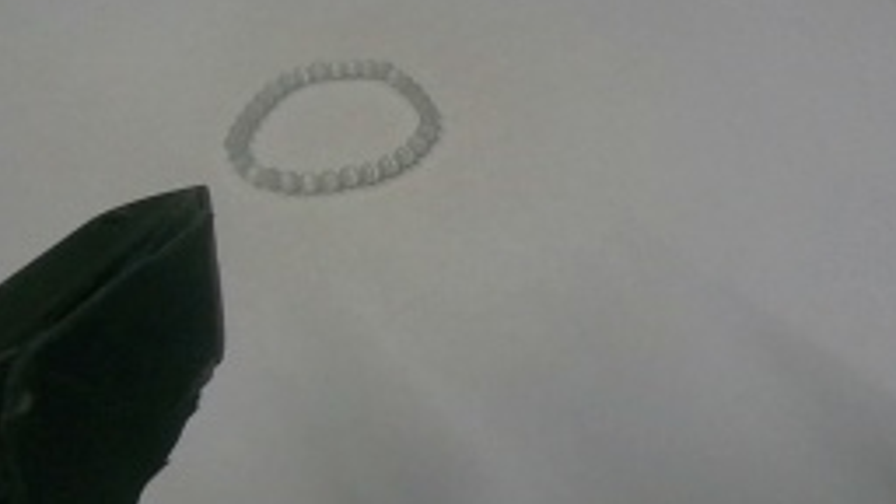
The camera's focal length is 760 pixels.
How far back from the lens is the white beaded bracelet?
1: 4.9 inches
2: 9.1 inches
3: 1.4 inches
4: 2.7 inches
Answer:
2
